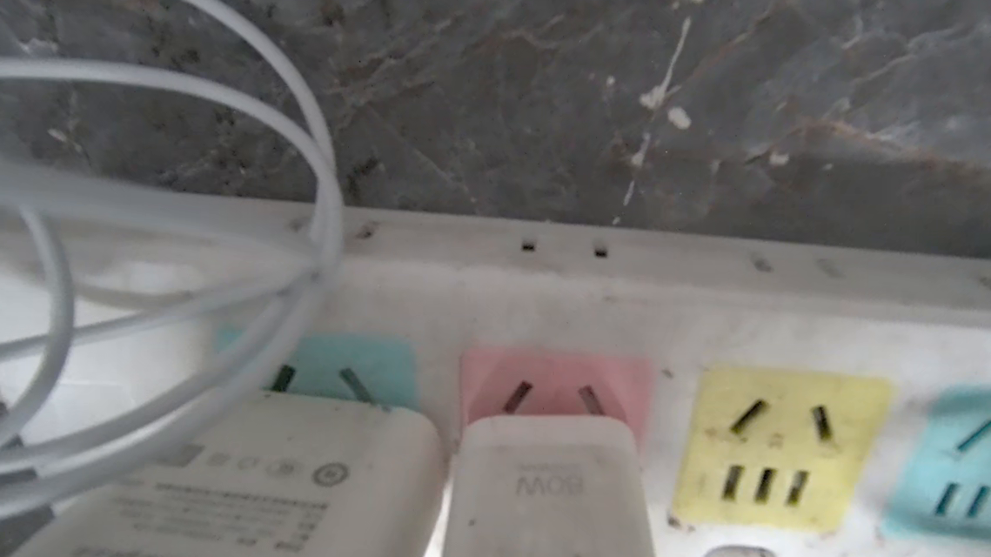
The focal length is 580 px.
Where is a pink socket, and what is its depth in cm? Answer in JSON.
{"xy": [560, 385], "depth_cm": 10.2}
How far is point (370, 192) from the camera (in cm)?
11.8
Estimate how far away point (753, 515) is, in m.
0.112
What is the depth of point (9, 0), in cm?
10.3
